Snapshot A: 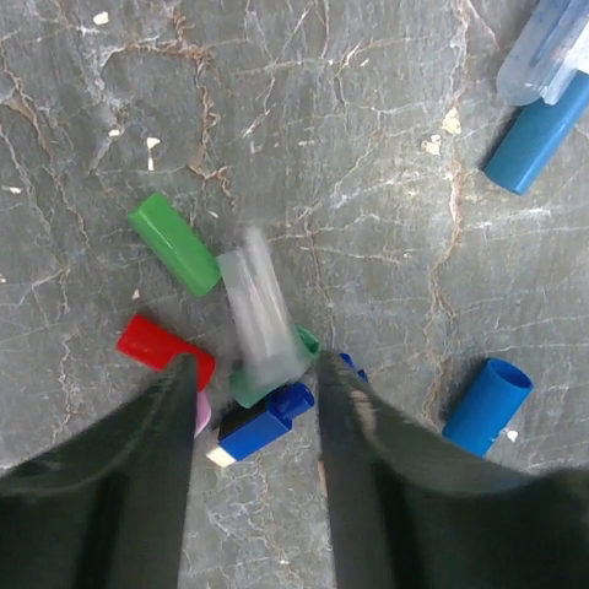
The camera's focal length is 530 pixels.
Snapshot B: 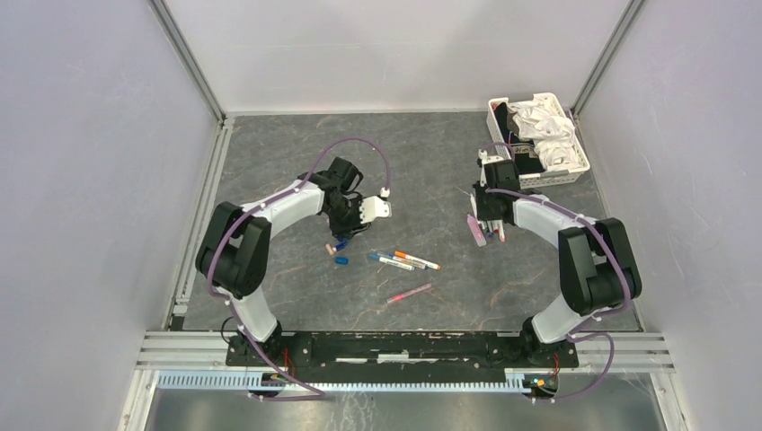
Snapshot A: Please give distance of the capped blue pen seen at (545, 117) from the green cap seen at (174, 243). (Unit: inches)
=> 3.9 inches.
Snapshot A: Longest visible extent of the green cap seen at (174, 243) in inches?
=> 1.2 inches.
